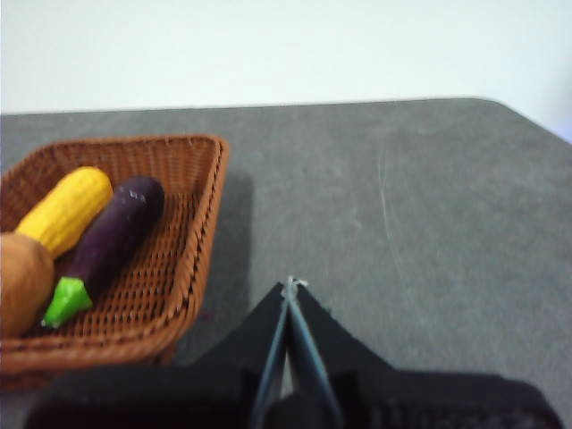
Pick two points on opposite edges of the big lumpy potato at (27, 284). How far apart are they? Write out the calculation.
True span ≈ 5.7 cm
Opposite edges: (27, 238), (27, 329)
Apparent span = 329 - 238 = 91 px
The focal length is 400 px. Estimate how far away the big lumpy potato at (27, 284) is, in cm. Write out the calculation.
Depth = focal length × true span / apparent span = 400 × 5.7 / 91 = 25.1 cm
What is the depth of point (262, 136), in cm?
59.5
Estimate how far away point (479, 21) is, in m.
0.68
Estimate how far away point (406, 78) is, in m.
0.72
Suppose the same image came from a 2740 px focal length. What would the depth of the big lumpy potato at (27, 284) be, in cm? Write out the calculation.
Depth = focal length × true span / apparent span = 2740 × 5.7 / 91 = 171.6 cm
